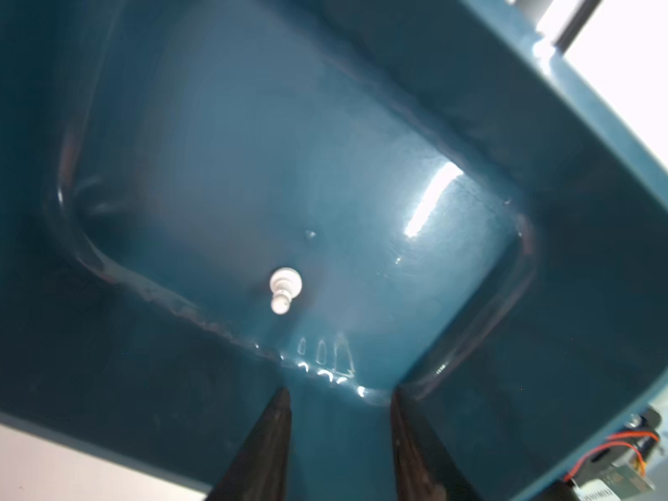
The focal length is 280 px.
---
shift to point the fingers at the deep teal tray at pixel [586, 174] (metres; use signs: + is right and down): (0.075, -0.069)
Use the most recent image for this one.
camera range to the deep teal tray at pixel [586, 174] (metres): 0.083
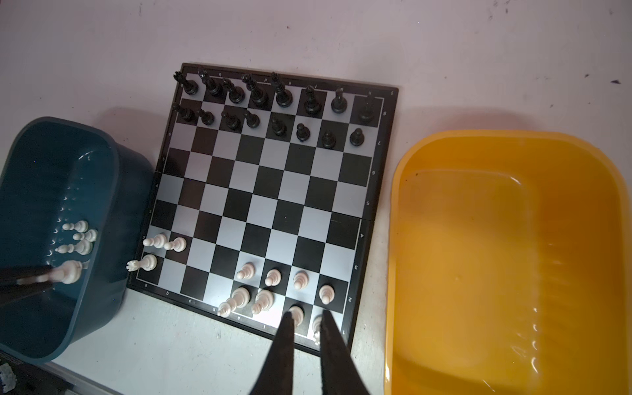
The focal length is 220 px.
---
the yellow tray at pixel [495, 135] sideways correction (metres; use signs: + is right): 0.158
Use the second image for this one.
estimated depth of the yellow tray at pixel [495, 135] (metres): 0.179
